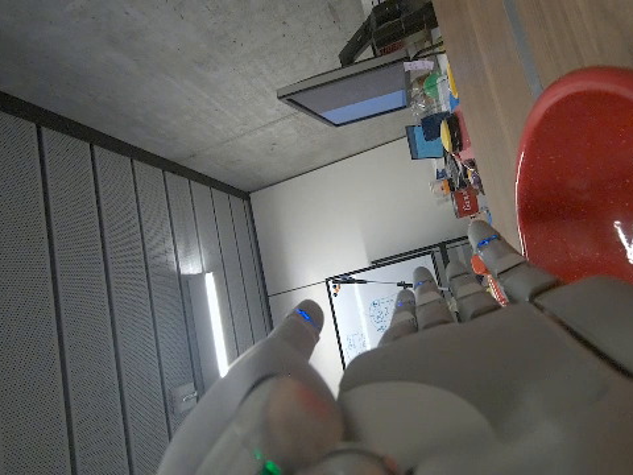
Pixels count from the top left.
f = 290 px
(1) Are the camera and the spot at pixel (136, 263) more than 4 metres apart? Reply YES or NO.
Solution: NO
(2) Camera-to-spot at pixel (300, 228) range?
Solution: The spot at pixel (300, 228) is at a depth of 2.57 metres.
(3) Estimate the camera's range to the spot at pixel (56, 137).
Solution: The photo places the spot at pixel (56, 137) at a depth of 1.49 metres.
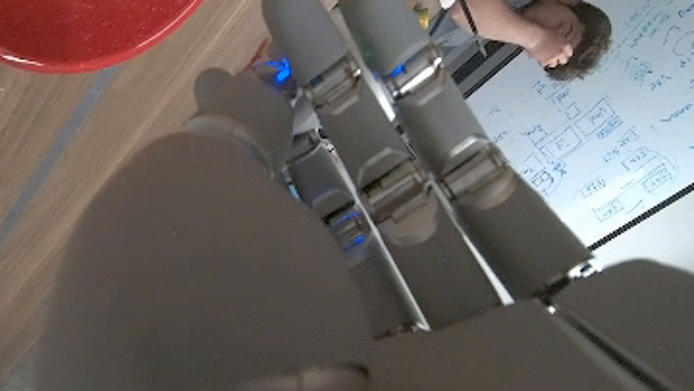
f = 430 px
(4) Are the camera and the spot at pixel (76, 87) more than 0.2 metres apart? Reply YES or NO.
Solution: YES
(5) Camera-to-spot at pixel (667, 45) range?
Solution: The spot at pixel (667, 45) is at a depth of 1.79 metres.
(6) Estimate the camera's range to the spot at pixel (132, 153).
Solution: The photo places the spot at pixel (132, 153) at a depth of 0.48 metres.
